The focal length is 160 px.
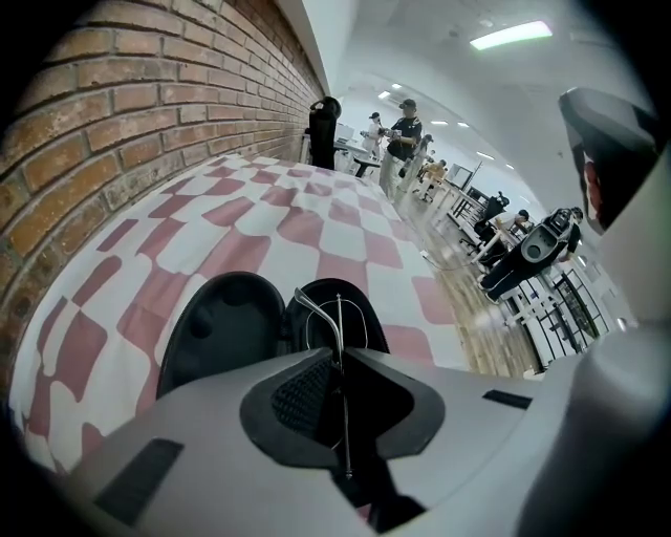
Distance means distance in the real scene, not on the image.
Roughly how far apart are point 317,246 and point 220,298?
0.136 m

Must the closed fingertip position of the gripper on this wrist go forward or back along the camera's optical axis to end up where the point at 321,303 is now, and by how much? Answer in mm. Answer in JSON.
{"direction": "forward", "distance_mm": 29}

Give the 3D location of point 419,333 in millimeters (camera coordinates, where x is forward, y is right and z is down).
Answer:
(163, 98, 72)

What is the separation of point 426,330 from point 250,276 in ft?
0.648

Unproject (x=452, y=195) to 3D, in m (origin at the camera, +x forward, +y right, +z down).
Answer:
(3.176, 2.909, -1.867)

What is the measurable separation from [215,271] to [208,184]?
0.860ft

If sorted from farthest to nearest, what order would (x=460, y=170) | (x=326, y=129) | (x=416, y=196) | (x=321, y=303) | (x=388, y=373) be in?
(x=416, y=196)
(x=460, y=170)
(x=326, y=129)
(x=321, y=303)
(x=388, y=373)

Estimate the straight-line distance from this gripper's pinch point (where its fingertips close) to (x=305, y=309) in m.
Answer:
0.044

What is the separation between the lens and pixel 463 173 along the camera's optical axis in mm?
2334

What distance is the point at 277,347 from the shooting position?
0.122 m

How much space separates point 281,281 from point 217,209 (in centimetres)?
18.1

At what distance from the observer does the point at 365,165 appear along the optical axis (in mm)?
1091

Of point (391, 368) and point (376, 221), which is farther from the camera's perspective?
point (376, 221)

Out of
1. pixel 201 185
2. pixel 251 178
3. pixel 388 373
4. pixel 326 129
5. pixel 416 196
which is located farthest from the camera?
pixel 416 196

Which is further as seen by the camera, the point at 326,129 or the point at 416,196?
the point at 416,196

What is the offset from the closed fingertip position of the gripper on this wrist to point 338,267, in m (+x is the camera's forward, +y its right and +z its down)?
(0.088, -0.004, -0.057)

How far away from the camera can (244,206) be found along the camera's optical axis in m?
0.234

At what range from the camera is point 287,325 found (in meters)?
0.129

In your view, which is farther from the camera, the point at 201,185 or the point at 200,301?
the point at 201,185

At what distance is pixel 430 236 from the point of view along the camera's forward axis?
216.9 cm

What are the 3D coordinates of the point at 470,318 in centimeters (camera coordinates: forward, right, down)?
(124.3, 133.0, 46.9)

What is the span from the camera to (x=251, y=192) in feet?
0.882

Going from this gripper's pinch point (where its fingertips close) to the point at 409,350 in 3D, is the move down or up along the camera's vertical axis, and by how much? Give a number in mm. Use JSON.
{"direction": "down", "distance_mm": 30}

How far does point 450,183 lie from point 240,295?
408.6 centimetres

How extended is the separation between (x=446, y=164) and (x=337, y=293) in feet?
15.424

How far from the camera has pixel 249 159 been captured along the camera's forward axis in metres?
0.409

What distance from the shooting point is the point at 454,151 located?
9.718 feet
